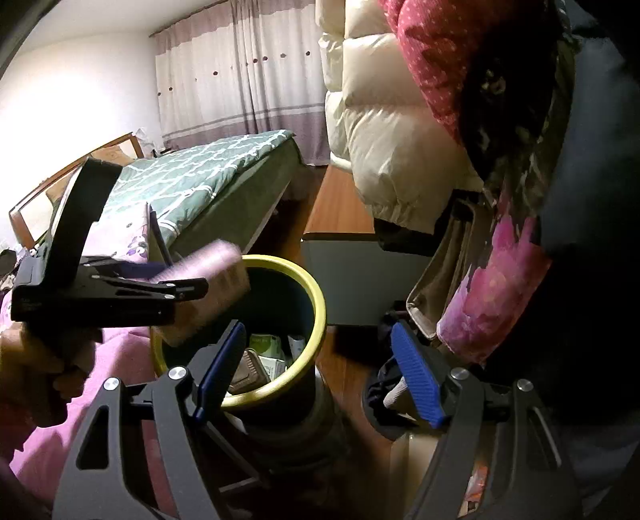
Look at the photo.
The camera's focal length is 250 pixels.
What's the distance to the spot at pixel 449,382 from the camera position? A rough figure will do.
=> ~3 inches
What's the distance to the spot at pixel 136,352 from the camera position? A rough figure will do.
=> ~8 inches
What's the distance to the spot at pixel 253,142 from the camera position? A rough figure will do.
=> ~67 inches
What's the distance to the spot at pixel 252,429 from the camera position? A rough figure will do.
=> ~15 inches
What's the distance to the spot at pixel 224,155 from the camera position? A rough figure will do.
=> ~58 inches
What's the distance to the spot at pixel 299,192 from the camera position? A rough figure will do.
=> ~87 inches
